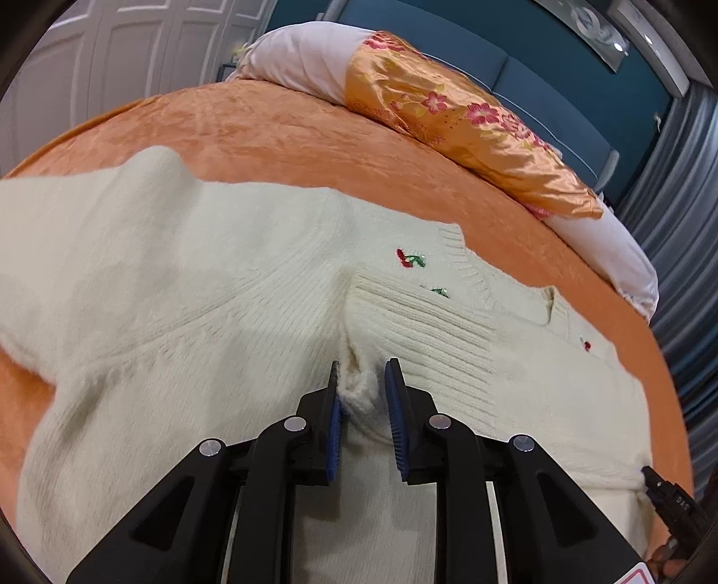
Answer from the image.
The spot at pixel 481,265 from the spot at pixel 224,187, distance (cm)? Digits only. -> 22.0
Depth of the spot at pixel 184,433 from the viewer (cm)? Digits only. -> 7.2
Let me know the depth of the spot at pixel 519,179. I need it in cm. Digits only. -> 53.2
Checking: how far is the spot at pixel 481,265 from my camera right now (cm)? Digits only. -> 23.4
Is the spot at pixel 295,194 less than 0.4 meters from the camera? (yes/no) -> Yes.
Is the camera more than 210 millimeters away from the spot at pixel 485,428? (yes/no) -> No.
